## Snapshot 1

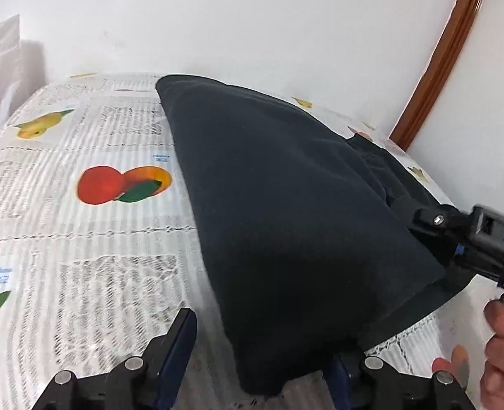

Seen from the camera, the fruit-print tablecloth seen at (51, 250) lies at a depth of 123 mm.
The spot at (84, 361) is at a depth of 85 mm.
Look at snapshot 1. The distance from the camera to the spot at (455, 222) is 119 mm.
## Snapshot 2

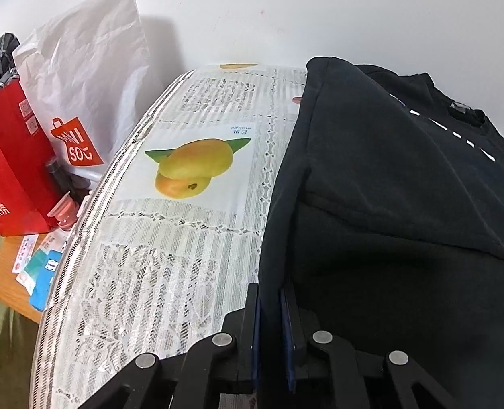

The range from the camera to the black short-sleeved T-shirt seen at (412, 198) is 133 mm.
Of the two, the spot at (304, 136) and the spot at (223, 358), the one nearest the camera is the spot at (223, 358).
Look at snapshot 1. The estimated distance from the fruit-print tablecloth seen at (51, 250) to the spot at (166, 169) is 123 mm.
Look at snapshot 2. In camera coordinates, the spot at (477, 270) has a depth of 110 mm.
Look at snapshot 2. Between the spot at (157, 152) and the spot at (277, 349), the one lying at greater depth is the spot at (157, 152).
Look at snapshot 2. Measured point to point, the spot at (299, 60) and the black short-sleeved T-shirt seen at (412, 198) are 303 mm apart.
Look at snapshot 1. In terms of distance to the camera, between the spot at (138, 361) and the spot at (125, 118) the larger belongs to the spot at (125, 118).
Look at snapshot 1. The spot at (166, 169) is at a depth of 219 mm.
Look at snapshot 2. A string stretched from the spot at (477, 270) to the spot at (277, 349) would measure 145 mm.
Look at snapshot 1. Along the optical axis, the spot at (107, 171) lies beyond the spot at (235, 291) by 90 mm.
